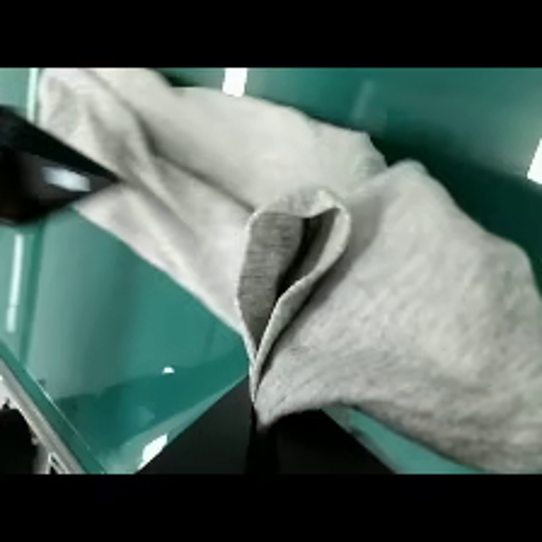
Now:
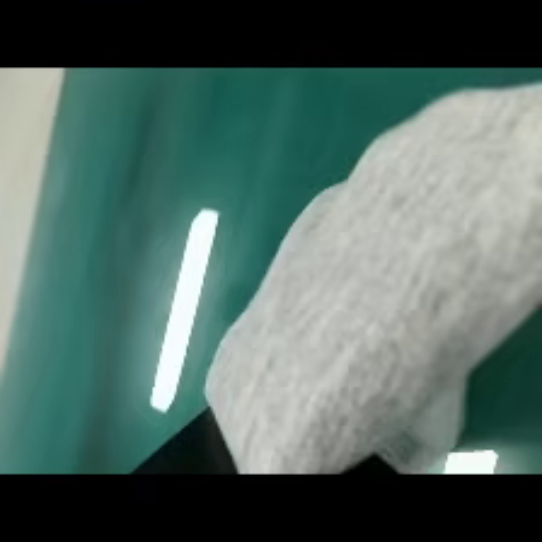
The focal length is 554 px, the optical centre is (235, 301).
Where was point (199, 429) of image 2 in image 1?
on the gripper
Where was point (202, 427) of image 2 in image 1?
on the gripper
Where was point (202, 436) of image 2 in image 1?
on the gripper
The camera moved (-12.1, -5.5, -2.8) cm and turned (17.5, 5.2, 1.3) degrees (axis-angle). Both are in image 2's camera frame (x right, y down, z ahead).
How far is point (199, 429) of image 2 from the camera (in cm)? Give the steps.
Same point in image 1: it moves with the camera, so can't triangulate
Depth by eye ~ 12.3 cm
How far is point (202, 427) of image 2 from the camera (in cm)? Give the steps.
Same point in image 1: it moves with the camera, so can't triangulate
Depth by eye ~ 12.4 cm
